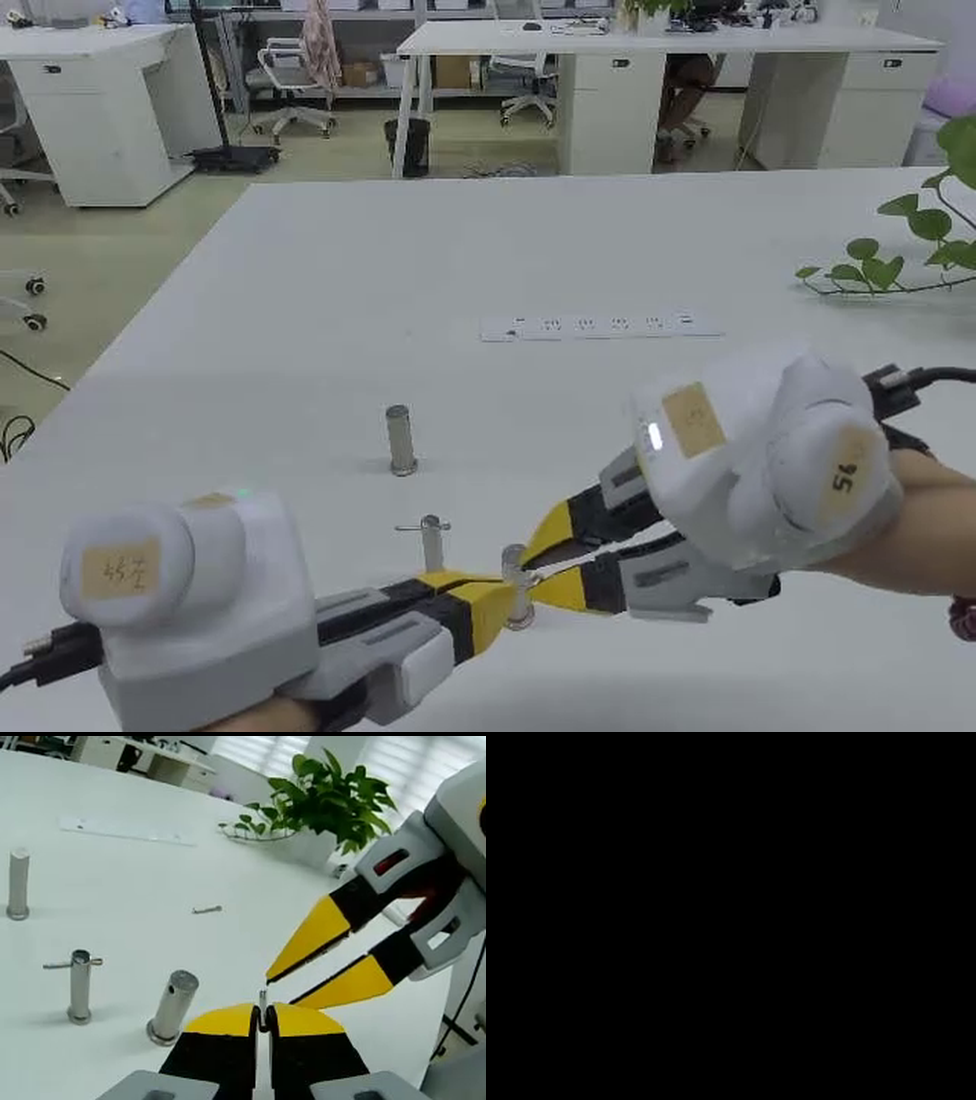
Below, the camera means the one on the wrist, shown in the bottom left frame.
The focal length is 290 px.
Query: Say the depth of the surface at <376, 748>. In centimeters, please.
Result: About 219.7 cm
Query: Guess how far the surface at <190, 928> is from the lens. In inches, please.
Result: About 13.6 in
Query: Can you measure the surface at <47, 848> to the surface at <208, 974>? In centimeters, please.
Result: About 28.0 cm
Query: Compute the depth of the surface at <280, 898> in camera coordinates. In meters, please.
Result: About 0.554 m
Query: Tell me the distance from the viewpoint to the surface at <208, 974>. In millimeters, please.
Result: About 291 mm
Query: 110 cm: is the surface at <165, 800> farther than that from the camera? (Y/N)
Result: N
